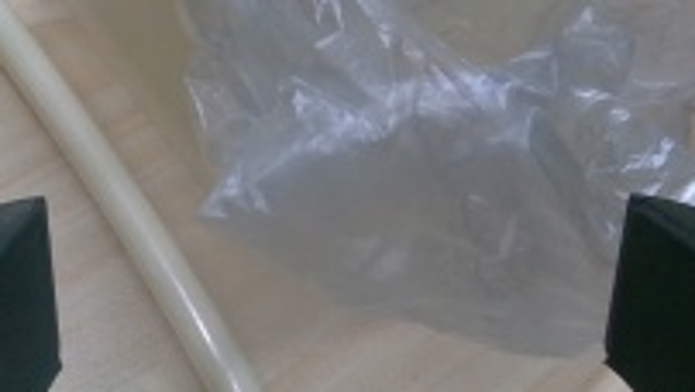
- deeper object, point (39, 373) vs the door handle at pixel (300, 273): No door handle in view
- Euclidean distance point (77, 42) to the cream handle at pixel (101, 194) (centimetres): 5
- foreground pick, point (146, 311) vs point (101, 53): point (146, 311)
